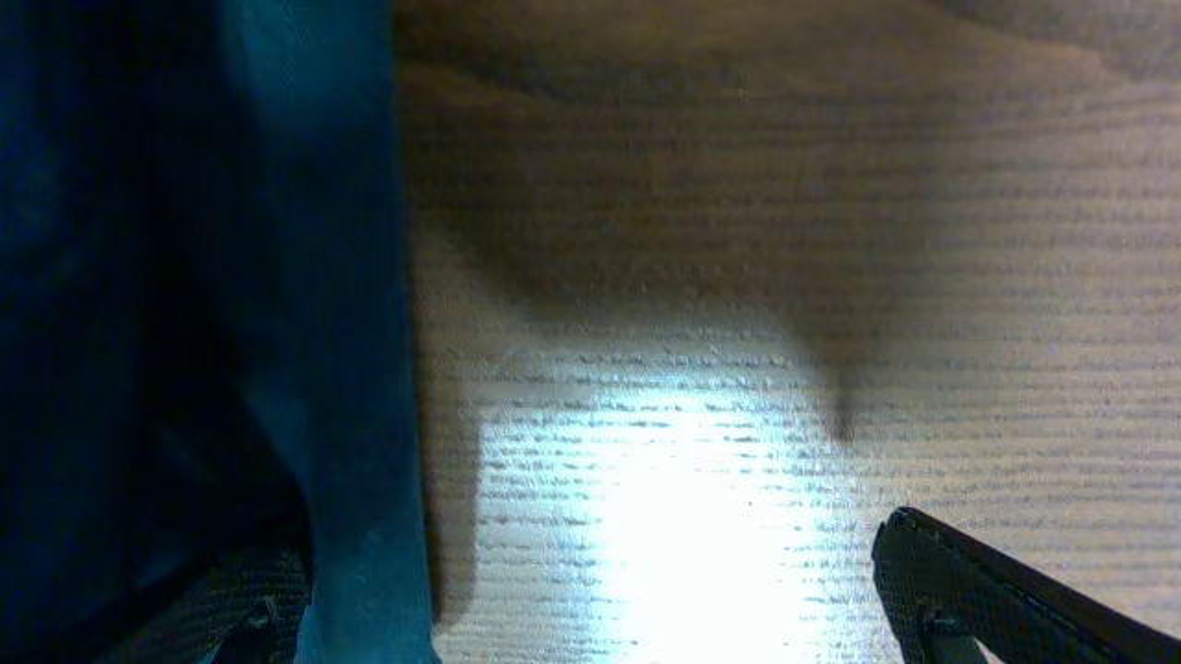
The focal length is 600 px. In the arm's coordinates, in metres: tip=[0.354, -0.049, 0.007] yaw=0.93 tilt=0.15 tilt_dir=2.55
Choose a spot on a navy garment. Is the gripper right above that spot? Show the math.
Navy garment: at (198, 154)
Going straight down, the gripper lands at: (590, 481)
Gap right in the image ≈ -0.062 m
Gap up in the image ≈ 0.058 m
Image right, in the arm's axes = (cos(yaw), sin(yaw)) = (cos(0.93), sin(0.93)) = (0.598, 0.802)
Image up, in the arm's axes = (-sin(yaw), cos(yaw)) = (-0.802, 0.598)
Move = gap right · image right + gap up · image up = -0.062 · (0.598, 0.802) + 0.058 · (-0.802, 0.598) = (-0.084, -0.015) m
Goal = tip + move = (0.354, -0.049) + (-0.084, -0.015) = (0.270, -0.064) m
Distance to move = √((-0.084)² + (-0.015)²) = 0.085 m
Lined up (within 0.02 m)? 0.085 ≥ 0.02, so no
